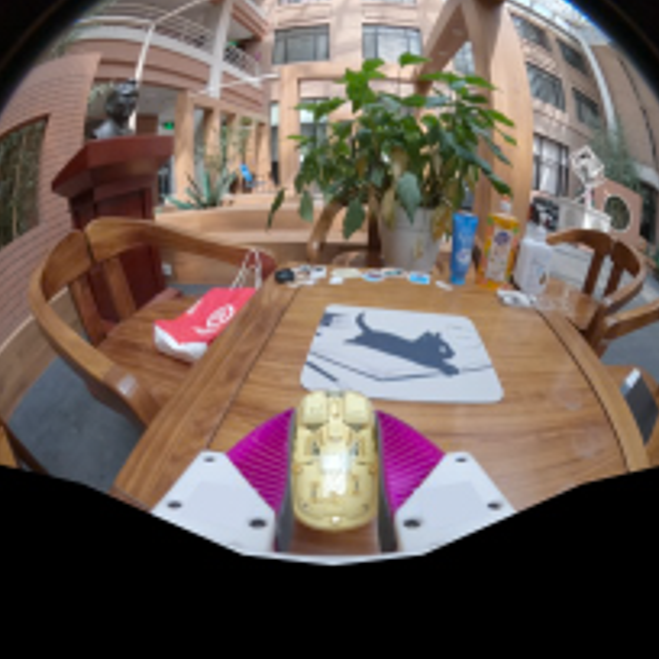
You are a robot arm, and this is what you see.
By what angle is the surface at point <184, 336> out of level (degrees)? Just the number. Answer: 17
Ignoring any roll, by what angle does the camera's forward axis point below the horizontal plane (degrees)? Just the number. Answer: 33
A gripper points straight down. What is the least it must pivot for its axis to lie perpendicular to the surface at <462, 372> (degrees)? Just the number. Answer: 0
